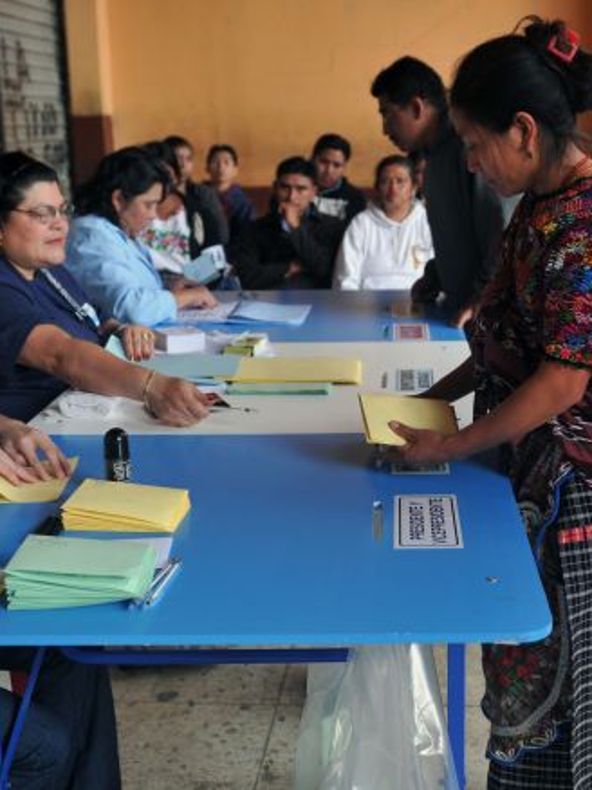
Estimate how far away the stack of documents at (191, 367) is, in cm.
289.5
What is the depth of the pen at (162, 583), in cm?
160.7
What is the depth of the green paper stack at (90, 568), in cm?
154.7
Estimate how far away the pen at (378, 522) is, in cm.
184.4
